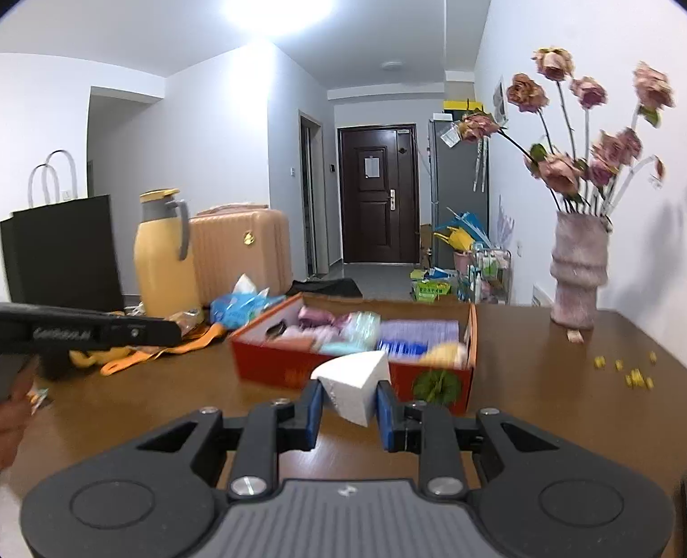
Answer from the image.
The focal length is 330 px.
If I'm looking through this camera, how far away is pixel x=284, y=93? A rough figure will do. ~3.1 m
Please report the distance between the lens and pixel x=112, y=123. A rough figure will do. ~3.2 m
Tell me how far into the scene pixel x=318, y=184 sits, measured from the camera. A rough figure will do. ~4.3 m
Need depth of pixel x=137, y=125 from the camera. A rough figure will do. ~3.1 m
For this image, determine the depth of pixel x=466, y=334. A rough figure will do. ~0.5 m
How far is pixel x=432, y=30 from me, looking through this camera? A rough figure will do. ~2.5 m
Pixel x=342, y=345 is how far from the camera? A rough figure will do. ~0.5 m
